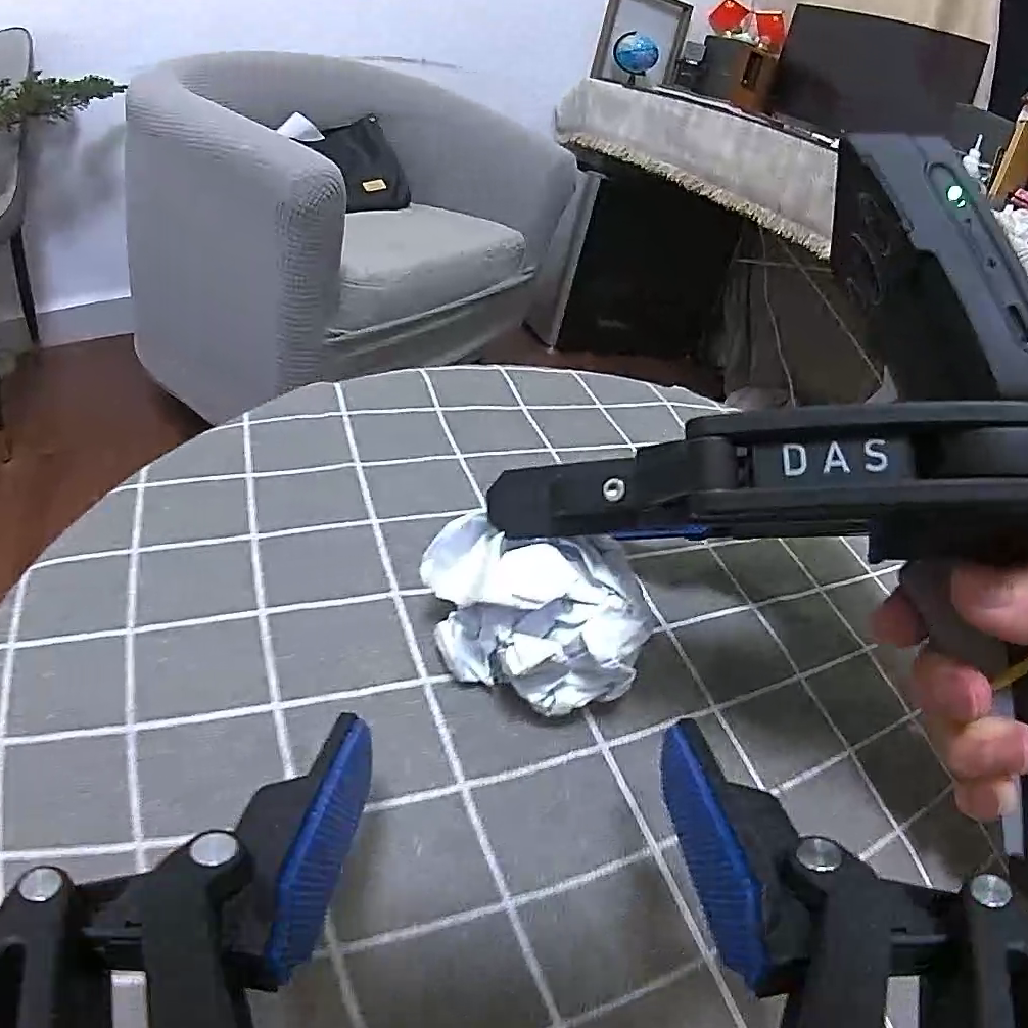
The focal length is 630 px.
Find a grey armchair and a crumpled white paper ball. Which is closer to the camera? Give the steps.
Grey armchair: at (337, 229), depth ≈ 63.7 cm
Crumpled white paper ball: at (540, 619), depth ≈ 15.1 cm
Compare the depths: 15.1 < 63.7
Closer to the camera: crumpled white paper ball
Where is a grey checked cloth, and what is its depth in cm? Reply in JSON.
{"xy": [191, 629], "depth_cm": 16.2}
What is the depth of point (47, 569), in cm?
16.1
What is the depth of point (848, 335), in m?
1.19
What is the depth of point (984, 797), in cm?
12.1
